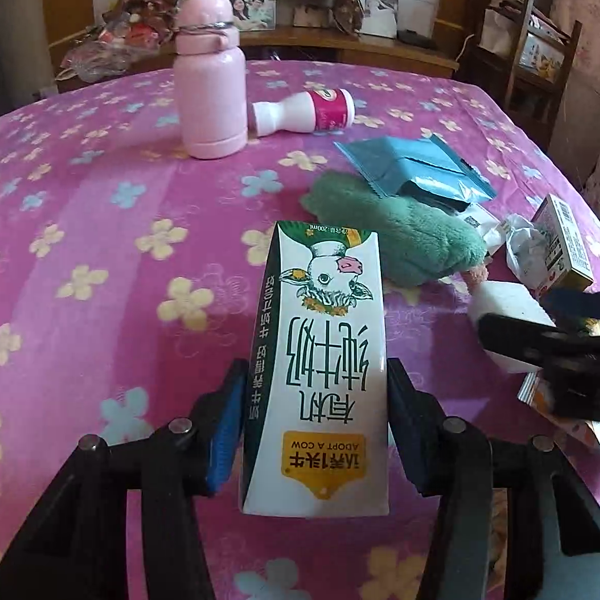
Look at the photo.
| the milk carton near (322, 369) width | 48 mm |
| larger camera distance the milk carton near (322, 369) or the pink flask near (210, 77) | the pink flask |
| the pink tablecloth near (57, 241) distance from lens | 210 mm |
